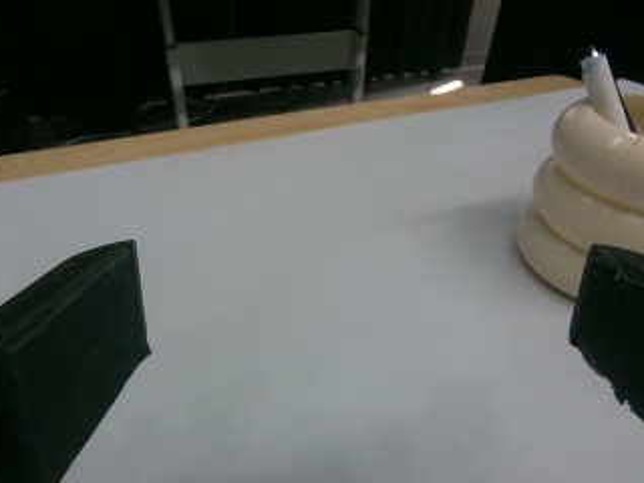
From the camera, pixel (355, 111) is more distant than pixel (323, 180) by 176 mm.
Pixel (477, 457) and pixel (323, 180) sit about 234 mm from each other.
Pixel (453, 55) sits 2590 mm from the camera.
